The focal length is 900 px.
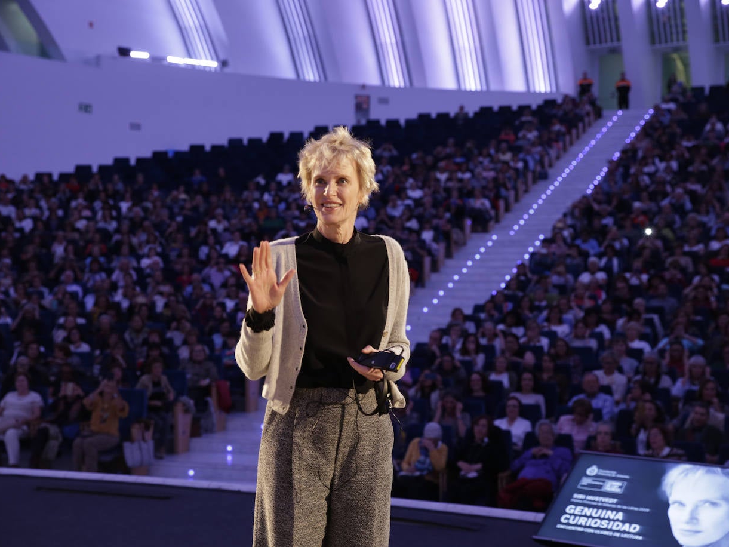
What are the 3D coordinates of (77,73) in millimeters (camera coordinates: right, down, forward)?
(-4592, -3194, 14328)

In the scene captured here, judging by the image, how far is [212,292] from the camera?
860cm

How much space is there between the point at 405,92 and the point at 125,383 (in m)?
10.8

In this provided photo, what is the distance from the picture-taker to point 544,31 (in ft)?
69.2

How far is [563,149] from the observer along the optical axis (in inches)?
530

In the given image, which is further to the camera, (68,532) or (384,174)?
(384,174)

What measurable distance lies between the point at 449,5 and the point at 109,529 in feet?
62.1

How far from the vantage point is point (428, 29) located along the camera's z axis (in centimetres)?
2086

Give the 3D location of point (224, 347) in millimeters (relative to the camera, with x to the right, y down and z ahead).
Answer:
(-1212, 637, 7754)

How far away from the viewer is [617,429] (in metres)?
5.55

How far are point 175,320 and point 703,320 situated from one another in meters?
4.38

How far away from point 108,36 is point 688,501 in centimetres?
1535

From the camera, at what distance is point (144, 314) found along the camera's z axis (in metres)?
7.92

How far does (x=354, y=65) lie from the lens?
20780 mm

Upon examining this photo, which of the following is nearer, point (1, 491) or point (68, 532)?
point (68, 532)

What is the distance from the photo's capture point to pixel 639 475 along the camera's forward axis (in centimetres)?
363

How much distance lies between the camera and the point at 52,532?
12.2 feet

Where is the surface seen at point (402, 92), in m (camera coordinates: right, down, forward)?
(0.70, -3.33, 16.52)

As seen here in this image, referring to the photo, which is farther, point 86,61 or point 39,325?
point 86,61

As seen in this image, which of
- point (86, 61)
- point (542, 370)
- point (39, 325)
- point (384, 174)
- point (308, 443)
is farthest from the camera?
point (86, 61)

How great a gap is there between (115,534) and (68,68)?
39.3 feet

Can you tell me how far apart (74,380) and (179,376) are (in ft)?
2.66

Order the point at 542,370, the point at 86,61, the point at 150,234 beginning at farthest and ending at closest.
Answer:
the point at 86,61 → the point at 150,234 → the point at 542,370
